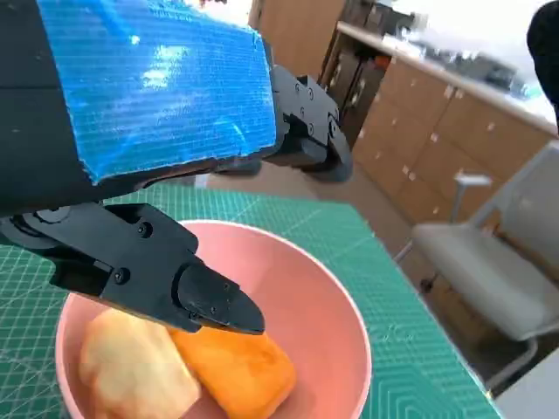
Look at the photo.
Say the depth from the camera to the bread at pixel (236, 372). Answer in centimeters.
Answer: Around 22.5 centimeters
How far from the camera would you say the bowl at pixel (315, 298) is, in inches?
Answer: Around 11.5 inches
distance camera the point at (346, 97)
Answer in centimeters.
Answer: Around 269.3 centimeters
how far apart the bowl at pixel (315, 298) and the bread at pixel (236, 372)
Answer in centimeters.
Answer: Around 9.6 centimeters
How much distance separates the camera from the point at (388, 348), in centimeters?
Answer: Around 35.6 centimeters
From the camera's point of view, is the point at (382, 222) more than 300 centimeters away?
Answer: No
